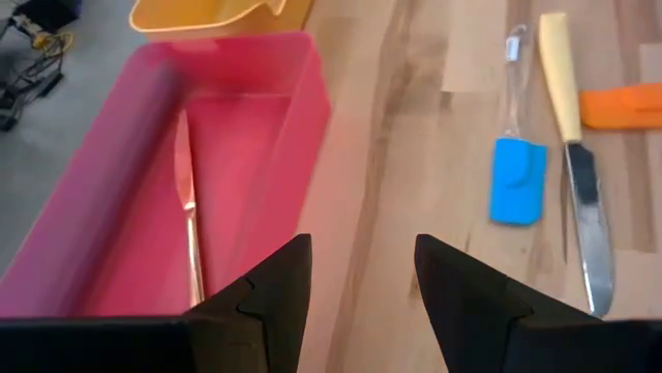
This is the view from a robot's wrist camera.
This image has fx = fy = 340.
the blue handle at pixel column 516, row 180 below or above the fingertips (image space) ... above
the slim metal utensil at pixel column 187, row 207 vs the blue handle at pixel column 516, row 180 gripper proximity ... the blue handle
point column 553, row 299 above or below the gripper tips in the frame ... below
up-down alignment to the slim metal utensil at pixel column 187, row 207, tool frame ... down 5.7 cm
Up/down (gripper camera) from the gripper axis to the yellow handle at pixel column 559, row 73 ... up
